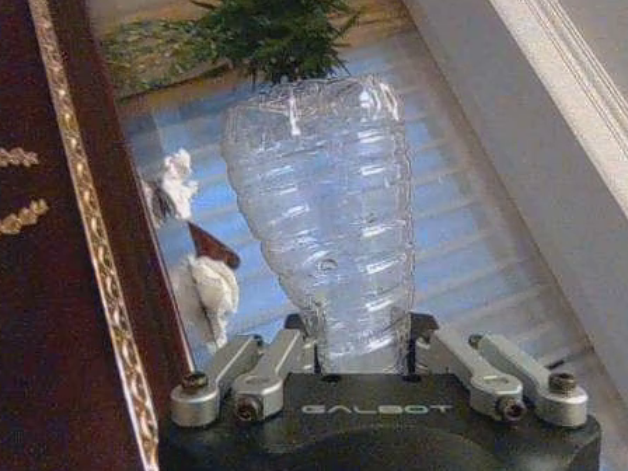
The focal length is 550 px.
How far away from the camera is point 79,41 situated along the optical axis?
415mm

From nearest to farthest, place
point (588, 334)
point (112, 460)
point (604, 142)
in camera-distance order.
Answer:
1. point (112, 460)
2. point (604, 142)
3. point (588, 334)

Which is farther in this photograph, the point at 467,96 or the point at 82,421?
the point at 467,96

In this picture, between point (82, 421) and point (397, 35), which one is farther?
point (397, 35)

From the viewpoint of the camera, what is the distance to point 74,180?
37.4 cm

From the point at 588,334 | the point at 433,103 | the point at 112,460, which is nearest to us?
the point at 112,460

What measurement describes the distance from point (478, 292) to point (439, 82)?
1278 mm

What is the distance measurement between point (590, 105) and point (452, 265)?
1.057 metres

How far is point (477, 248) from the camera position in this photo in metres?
2.882

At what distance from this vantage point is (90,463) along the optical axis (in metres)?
0.318

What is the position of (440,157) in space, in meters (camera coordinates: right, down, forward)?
(0.716, -0.440, 3.048)

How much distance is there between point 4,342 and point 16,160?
0.414 feet

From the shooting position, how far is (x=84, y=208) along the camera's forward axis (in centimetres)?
36.8

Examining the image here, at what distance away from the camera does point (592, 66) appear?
217.1 centimetres

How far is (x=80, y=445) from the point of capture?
0.321 metres

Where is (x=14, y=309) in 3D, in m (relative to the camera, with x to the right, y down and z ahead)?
(-0.184, 0.045, 0.345)

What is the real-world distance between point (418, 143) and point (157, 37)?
1.497m

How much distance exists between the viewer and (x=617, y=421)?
8.735 ft

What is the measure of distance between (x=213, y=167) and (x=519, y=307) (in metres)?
1.749

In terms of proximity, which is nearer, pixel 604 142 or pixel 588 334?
pixel 604 142

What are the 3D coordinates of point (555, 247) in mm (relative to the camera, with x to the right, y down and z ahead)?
(1149, 56, 2568)

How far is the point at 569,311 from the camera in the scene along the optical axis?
279.0 centimetres

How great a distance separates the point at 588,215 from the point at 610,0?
2.784ft
